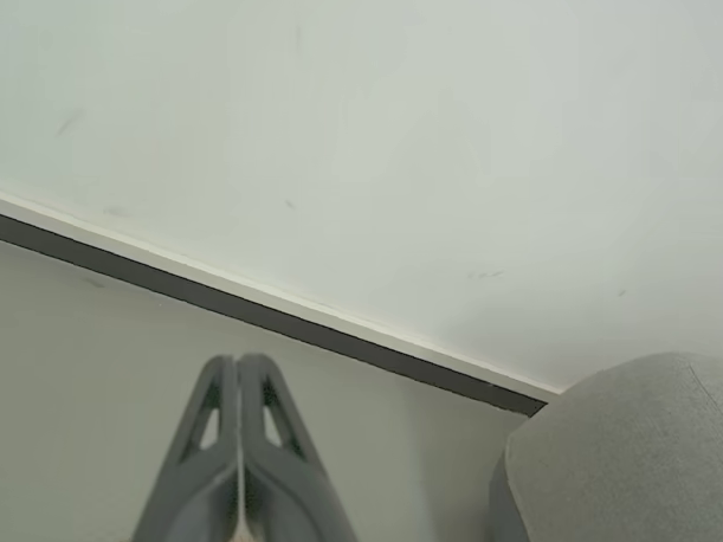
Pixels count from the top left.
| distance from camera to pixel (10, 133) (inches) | 24.4 |
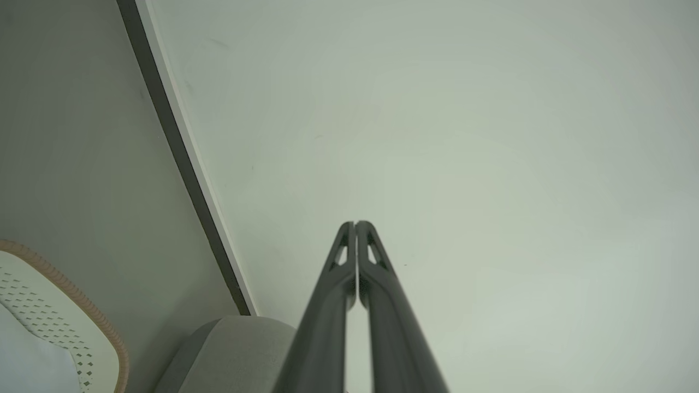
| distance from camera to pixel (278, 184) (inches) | 27.8 |
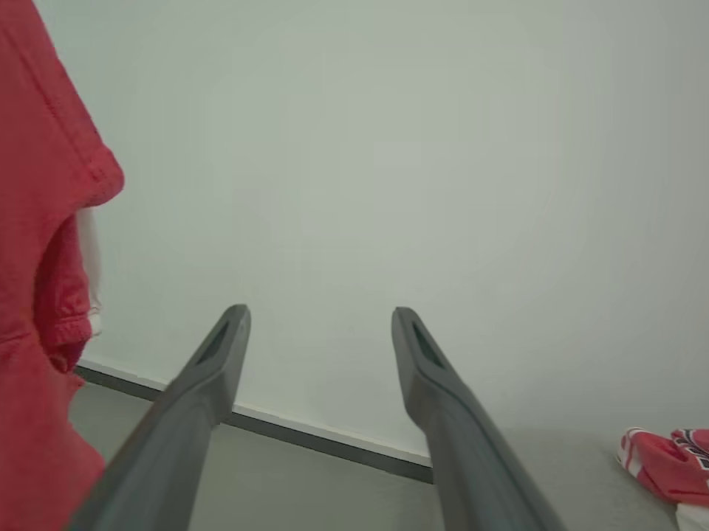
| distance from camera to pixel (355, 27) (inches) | 24.7 |
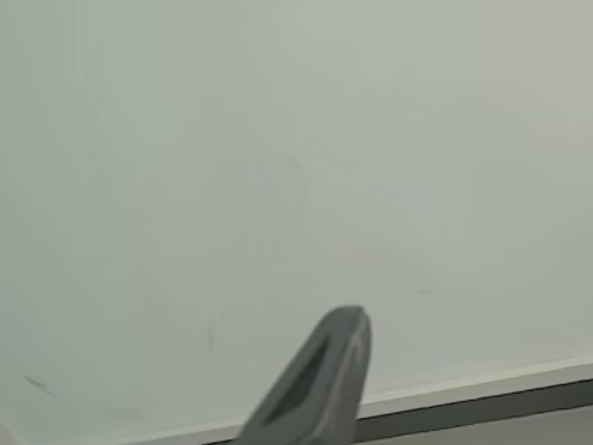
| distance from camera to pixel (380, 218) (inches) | 29.2 |
